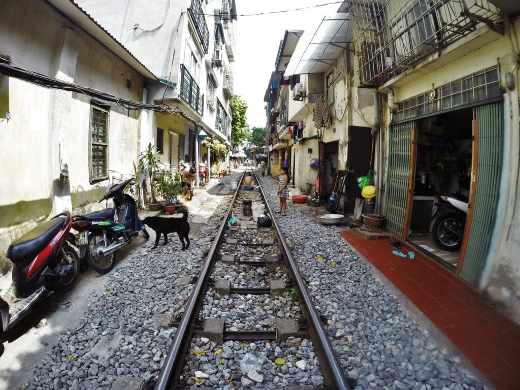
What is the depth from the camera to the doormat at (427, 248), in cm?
521.5
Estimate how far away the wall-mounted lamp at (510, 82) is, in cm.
324.8
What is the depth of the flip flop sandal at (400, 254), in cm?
503.3
